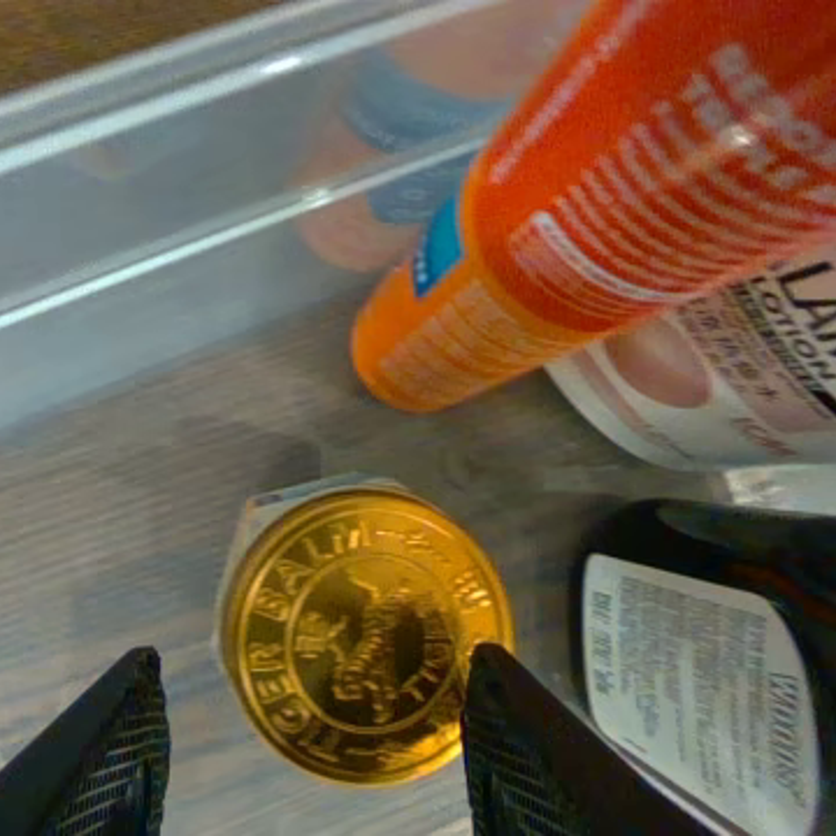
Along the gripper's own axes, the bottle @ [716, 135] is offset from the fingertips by 1 inch to the right, 3 inches up and 0 inches back.
